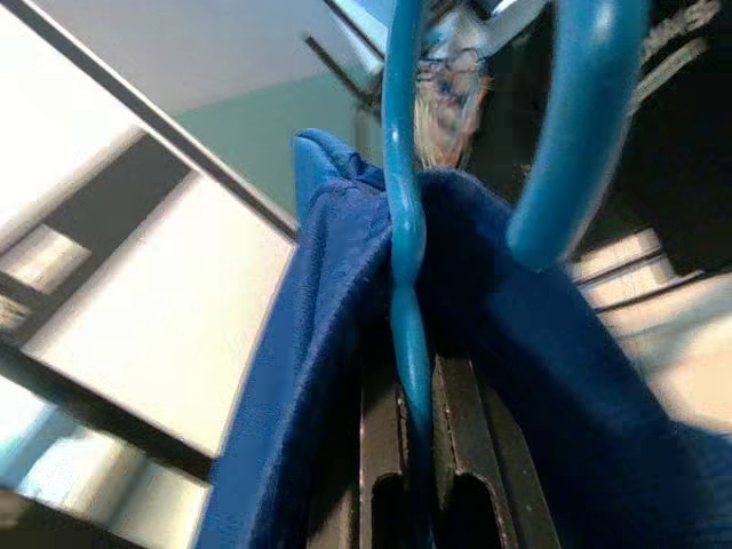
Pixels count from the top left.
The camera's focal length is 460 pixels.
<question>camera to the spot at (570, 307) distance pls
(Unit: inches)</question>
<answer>3.4 inches</answer>
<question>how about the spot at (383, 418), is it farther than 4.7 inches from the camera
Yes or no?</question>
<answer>No</answer>
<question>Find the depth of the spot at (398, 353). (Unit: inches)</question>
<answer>3.0 inches</answer>
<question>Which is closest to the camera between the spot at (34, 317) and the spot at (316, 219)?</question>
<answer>The spot at (316, 219)</answer>
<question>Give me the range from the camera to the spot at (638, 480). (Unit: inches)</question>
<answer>3.4 inches</answer>
